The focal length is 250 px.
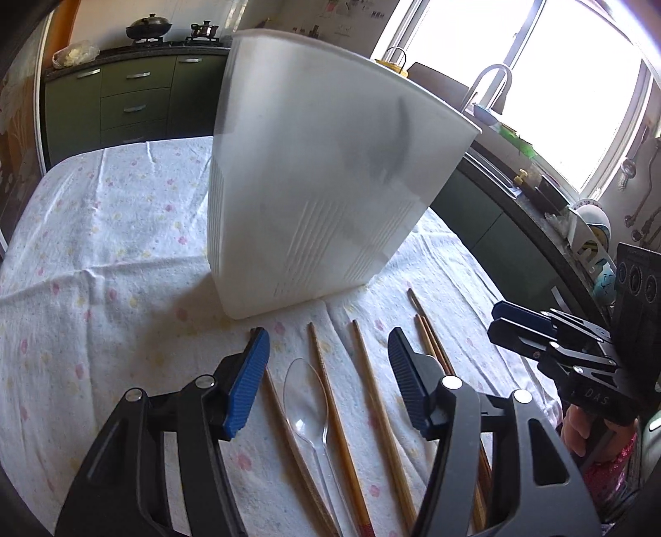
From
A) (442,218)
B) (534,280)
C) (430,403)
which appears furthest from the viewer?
(442,218)

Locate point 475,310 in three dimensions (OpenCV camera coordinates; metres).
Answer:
(0.175, 0.047, 0.264)

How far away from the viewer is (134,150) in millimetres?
238

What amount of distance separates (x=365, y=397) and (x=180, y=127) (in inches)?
73.10

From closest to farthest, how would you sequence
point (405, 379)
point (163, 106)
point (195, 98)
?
point (405, 379) < point (163, 106) < point (195, 98)

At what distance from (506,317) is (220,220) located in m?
0.204

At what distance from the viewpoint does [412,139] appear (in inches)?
3.93

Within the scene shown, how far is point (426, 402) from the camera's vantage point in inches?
2.73

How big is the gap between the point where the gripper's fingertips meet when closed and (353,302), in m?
0.079

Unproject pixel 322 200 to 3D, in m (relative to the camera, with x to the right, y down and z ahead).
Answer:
(-0.003, -0.030, 0.108)

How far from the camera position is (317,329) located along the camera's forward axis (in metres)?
0.178

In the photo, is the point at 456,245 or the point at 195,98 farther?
the point at 195,98

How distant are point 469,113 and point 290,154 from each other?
1266 millimetres

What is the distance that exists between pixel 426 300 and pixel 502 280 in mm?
489

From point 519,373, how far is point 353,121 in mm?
317

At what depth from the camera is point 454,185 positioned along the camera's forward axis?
58.9cm

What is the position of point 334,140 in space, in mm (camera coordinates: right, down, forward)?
(2, -47, 83)

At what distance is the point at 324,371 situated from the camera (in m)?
0.156

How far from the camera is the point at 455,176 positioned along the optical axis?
0.579 m

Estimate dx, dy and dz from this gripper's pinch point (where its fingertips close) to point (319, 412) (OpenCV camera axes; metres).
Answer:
(-0.005, 0.052, 0.008)

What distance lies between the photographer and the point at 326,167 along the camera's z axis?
9.3 cm

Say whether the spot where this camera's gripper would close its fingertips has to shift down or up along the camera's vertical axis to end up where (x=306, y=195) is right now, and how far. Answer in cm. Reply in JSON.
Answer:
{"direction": "up", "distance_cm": 6.6}

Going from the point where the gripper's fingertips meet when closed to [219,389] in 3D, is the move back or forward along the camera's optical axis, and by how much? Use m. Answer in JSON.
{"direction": "back", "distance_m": 0.057}

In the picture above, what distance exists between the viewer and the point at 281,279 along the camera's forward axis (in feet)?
0.471

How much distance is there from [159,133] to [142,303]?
1.732 m

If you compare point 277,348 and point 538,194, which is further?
point 538,194

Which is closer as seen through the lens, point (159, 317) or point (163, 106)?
point (159, 317)
